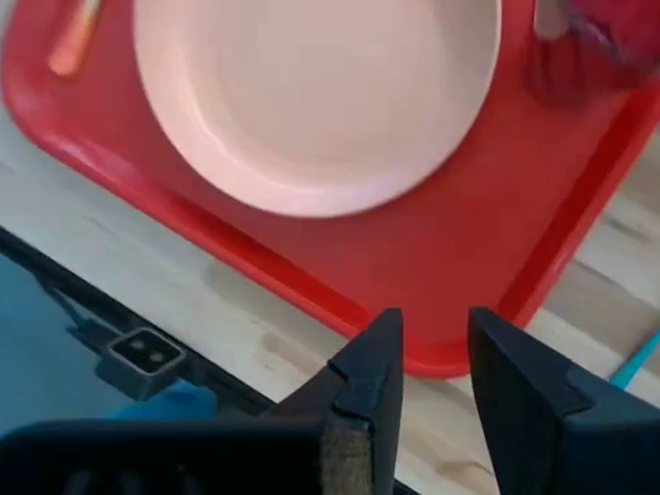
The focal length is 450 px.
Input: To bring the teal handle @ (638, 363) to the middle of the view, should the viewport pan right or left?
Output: Right.
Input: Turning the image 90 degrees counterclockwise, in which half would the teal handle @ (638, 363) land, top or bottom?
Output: Top.
